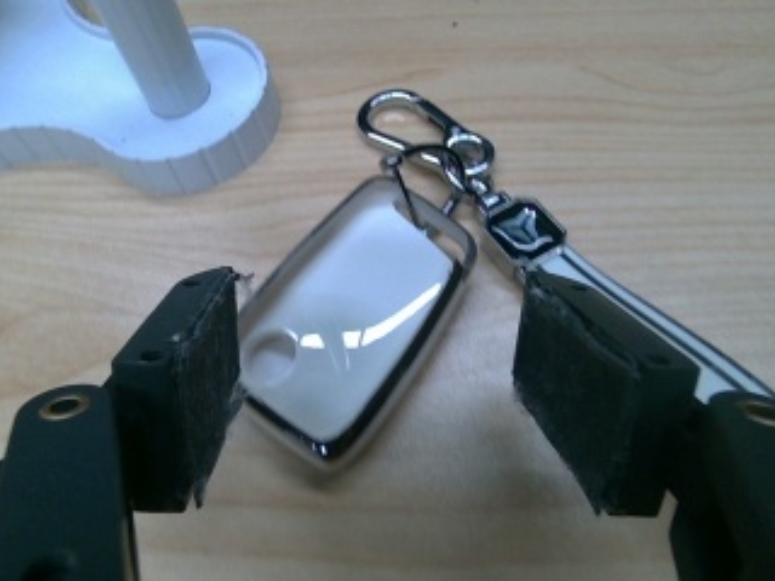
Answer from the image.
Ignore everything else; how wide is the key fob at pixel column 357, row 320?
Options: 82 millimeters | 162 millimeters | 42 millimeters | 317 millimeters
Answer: 42 millimeters
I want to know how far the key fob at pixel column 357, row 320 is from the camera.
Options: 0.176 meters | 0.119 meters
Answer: 0.119 meters
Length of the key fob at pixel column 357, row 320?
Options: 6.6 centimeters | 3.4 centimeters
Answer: 6.6 centimeters
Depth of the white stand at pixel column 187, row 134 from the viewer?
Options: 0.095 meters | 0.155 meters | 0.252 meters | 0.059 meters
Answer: 0.155 meters
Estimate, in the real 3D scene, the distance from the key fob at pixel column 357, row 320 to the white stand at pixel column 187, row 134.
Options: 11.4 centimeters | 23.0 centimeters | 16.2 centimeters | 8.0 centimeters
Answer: 8.0 centimeters
